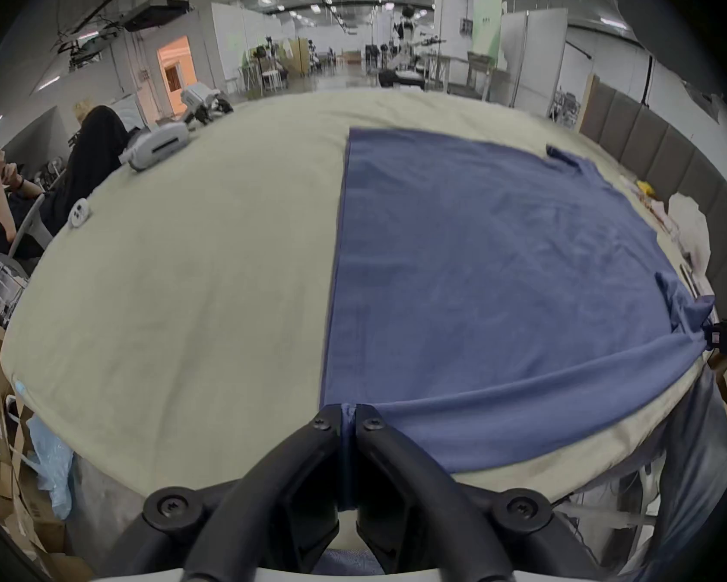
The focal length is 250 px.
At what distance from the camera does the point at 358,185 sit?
0.25 meters

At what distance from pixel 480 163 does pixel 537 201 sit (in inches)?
3.95

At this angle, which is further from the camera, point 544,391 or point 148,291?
point 148,291

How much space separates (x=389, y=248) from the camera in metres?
0.19

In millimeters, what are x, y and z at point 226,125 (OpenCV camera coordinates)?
(-364, -460, 498)

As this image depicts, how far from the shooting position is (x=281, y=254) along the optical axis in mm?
186

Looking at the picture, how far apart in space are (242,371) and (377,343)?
0.273 ft

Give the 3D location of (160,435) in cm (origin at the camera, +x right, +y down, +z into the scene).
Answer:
(-12.4, 8.9, 9.8)

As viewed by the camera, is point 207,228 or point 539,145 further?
point 539,145

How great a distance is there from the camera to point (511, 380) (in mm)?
126

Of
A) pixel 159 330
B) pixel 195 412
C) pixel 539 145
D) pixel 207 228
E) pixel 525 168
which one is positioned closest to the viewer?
pixel 195 412

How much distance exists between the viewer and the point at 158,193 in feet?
0.91

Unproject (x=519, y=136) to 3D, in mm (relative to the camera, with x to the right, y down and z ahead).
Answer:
(393, -384, 453)

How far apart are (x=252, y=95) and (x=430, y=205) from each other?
18.833 feet

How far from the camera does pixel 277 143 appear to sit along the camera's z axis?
344 mm

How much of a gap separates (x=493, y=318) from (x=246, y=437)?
17.1 centimetres

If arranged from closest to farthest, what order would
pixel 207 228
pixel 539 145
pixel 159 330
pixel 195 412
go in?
pixel 195 412, pixel 159 330, pixel 207 228, pixel 539 145

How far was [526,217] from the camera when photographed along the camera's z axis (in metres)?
0.23

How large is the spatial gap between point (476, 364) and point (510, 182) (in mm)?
274

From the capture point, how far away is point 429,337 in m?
0.14

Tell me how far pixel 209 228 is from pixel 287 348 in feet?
0.54

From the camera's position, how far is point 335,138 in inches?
13.53

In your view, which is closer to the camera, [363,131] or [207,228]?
[207,228]
